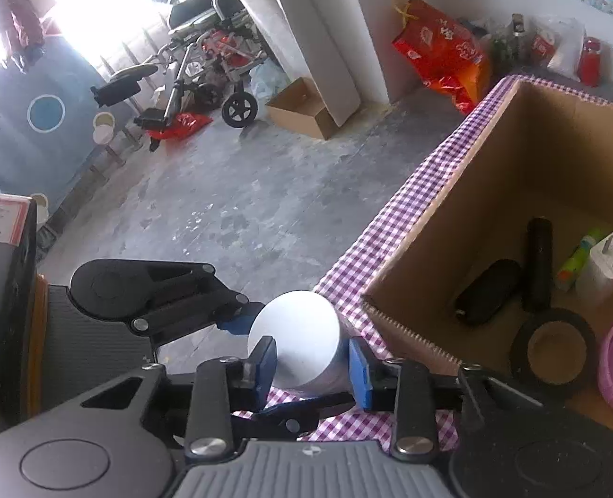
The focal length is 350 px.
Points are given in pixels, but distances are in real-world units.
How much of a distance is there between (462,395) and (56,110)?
198.7cm

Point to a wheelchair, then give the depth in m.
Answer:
(202, 75), 1.468 m

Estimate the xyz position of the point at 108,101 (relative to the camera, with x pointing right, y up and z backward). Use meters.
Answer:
(-0.880, 0.657, -1.267)

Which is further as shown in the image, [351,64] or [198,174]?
[198,174]

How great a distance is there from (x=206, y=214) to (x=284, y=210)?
320mm

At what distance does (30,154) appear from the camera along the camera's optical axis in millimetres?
1330

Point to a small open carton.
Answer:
(301,110)

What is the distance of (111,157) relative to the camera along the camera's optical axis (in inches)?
67.85

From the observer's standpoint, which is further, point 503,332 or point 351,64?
point 351,64

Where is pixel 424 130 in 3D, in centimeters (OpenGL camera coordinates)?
(38.4, 38.8, -104.9)

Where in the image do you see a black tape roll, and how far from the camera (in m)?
(552, 345), 0.197 m

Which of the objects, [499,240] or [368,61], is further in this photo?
[368,61]

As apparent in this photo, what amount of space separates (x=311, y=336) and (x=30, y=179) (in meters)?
1.947

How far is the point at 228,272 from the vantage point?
3.330ft

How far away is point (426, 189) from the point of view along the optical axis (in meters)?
0.327

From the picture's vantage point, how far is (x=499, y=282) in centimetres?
23.4

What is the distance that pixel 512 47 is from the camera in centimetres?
98.8

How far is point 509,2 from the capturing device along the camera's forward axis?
3.012ft

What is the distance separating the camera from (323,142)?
1.190m

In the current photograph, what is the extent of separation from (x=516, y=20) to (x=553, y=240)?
1253mm
